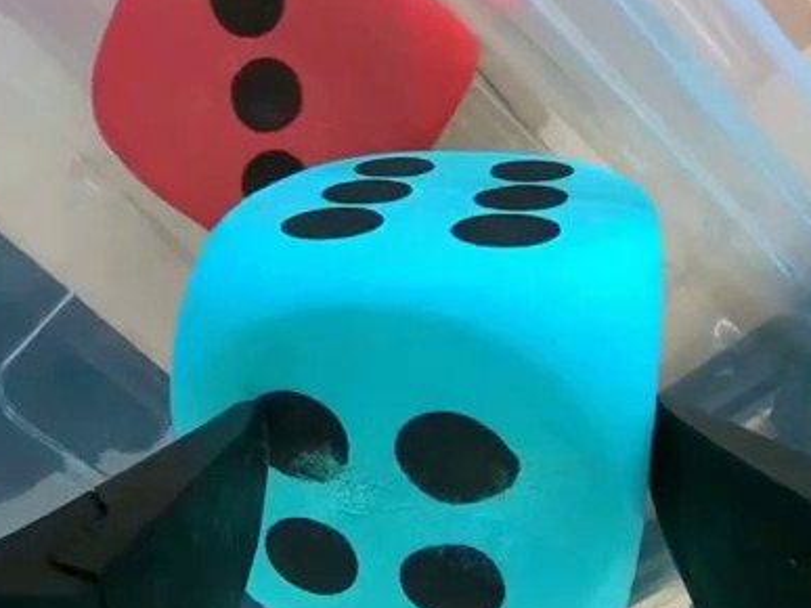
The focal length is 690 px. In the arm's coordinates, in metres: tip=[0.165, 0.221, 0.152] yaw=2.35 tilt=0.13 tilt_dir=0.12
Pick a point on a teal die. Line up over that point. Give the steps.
Teal die: pixel (420, 401)
Going straight down, the gripper lands at: (471, 438)
Offset right in the image ~ -0.009 m
Offset up in the image ~ 0.011 m
Image right, in the arm's axes = (cos(yaw), sin(yaw)) = (cos(2.35), sin(2.35)) = (-0.703, 0.711)
Image up, in the arm's axes = (-sin(yaw), cos(yaw)) = (-0.711, -0.703)
Move = offset right * image right + offset up * image up = -0.009 * (-0.703, 0.711) + 0.011 * (-0.711, -0.703) = (-0.001, -0.014) m
Goal = tip + move = (0.165, 0.221) + (-0.001, -0.014) = (0.164, 0.207) m
Length of the move = sqrt((-0.001)**2 + (-0.014)**2) = 0.014 m
Lined up before moving (within 0.02 m)? 0.014 < 0.02, so yes
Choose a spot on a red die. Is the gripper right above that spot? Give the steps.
Red die: pixel (281, 84)
Going straight down, the gripper lands at: (471, 438)
Offset right in the image ~ -0.048 m
Offset up in the image ~ 0.043 m
Image right, in the arm's axes = (cos(yaw), sin(yaw)) = (cos(2.35), sin(2.35)) = (-0.703, 0.711)
Image up, in the arm's axes = (-sin(yaw), cos(yaw)) = (-0.711, -0.703)
Move = offset right * image right + offset up * image up = -0.048 * (-0.703, 0.711) + 0.043 * (-0.711, -0.703) = (0.003, -0.064) m
Goal = tip + move = (0.165, 0.221) + (0.003, -0.064) = (0.168, 0.157) m
Length of the move = sqrt(0.003**2 + (-0.064)**2) = 0.064 m
Lined up (within 0.02 m)? 0.064 >= 0.02, so no
